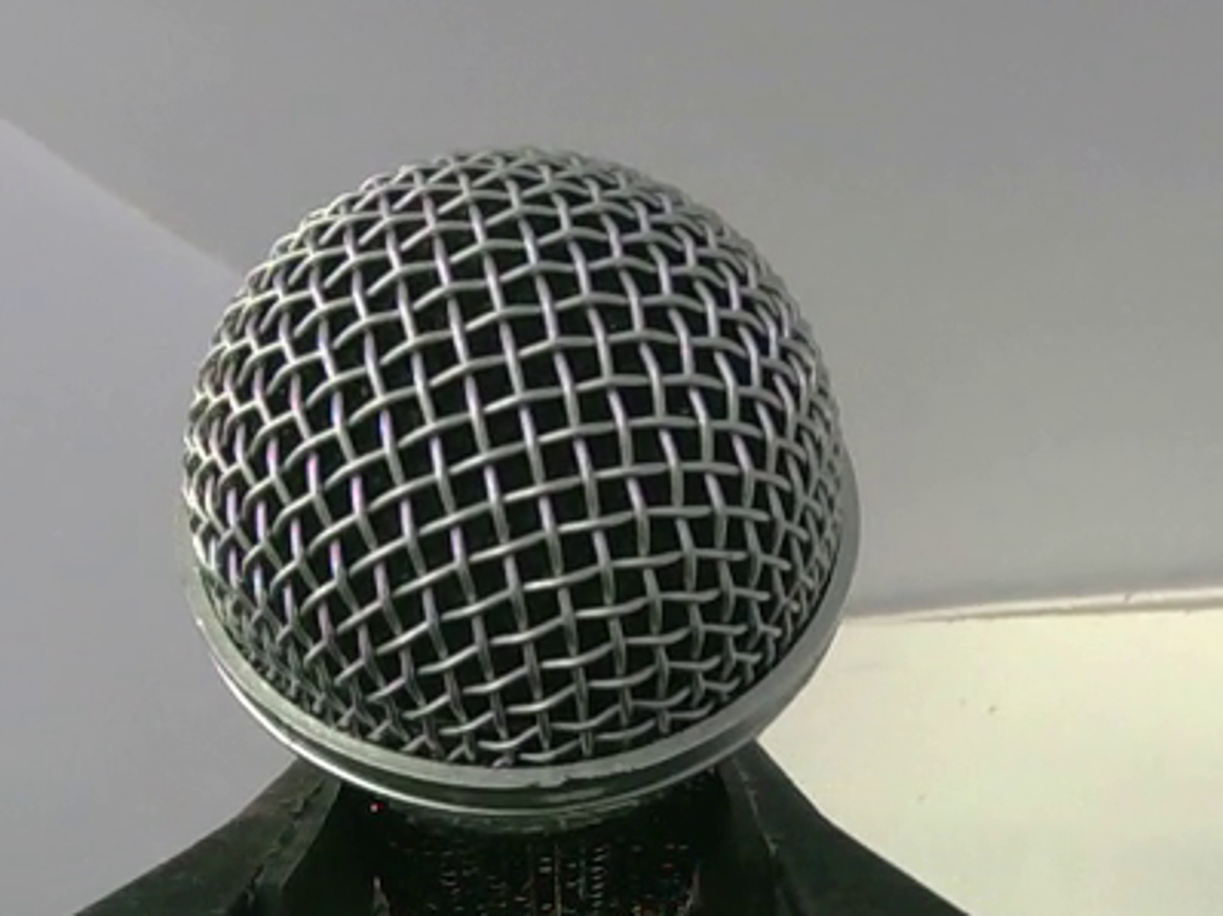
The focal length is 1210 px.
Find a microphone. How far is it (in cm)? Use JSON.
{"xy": [519, 491], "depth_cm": 8.3}
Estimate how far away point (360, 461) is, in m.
0.084
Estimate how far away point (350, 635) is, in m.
0.085
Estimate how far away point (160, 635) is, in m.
0.796
